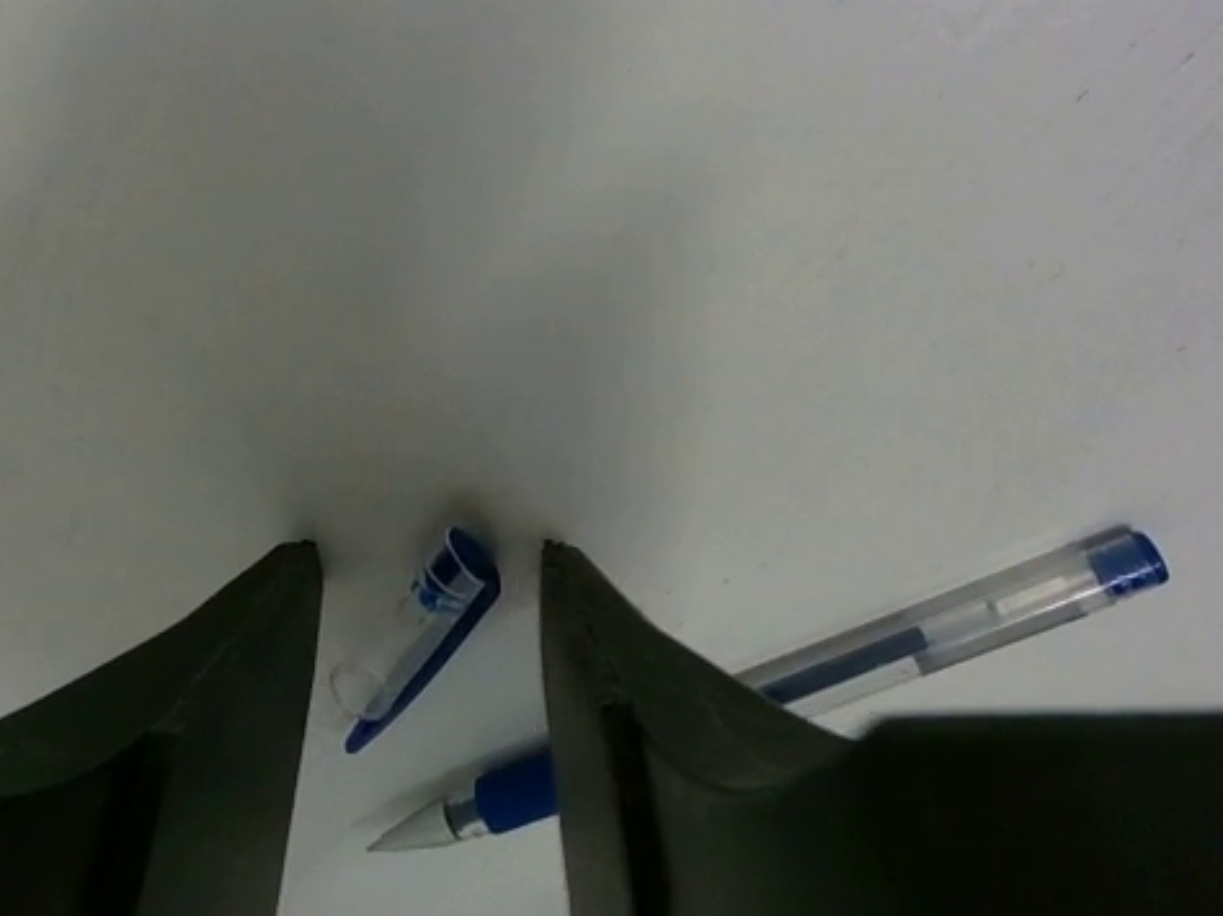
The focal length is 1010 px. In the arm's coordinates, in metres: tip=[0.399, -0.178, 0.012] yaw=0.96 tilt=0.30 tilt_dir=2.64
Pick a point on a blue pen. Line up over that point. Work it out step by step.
Blue pen: at (1090, 576)
Spot straight below the gripper: (420, 563)
Offset right in the picture: about 0.100 m
Offset up in the picture: about -0.002 m
Picture right, in the arm's axes = (cos(yaw), sin(yaw)) = (cos(0.96), sin(0.96)) = (0.574, 0.819)
Picture up, in the arm's axes = (-sin(yaw), cos(yaw)) = (-0.819, 0.574)
Move = offset right * picture right + offset up * picture up = 0.100 * (0.574, 0.819) + (-0.002) * (-0.819, 0.574) = (0.059, 0.081) m
New position = tip + move = (0.399, -0.178) + (0.059, 0.081) = (0.458, -0.097) m
Length of the move = sqrt(0.059^2 + 0.081^2) = 0.100 m
Lined up before moving (within 0.02 m)? 0.100 >= 0.02, so no
